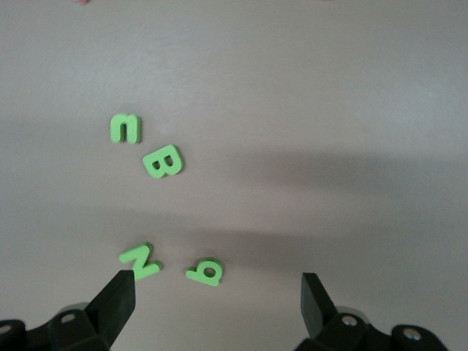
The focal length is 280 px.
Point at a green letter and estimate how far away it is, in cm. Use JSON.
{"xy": [164, 161], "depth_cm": 24.8}
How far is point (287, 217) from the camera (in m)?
0.261
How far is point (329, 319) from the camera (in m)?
0.112
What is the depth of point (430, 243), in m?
0.260
